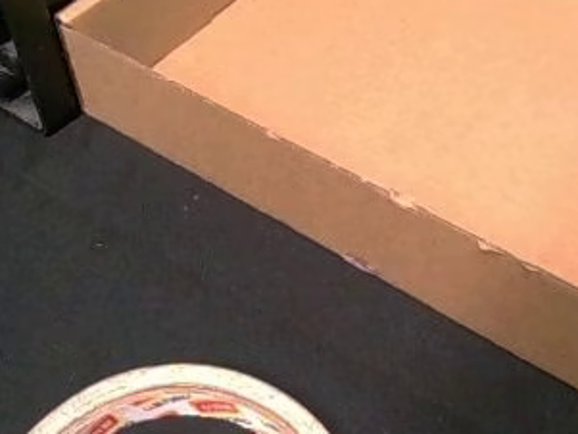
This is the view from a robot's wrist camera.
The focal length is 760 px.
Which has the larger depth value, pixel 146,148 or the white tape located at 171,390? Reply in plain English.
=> Between pixel 146,148 and the white tape located at 171,390, the more distant from the lens is pixel 146,148.
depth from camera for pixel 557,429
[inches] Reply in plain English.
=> Relative to the camera, pixel 557,429 sits at a depth of 7.6in.
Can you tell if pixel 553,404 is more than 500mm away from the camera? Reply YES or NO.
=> NO.
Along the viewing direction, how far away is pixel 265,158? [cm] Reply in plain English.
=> Measured from the camera, pixel 265,158 is 22.2cm away.
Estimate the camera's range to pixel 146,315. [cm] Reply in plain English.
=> Looking through the camera, pixel 146,315 is about 21.9cm away.
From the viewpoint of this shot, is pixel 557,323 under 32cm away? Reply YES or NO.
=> YES.
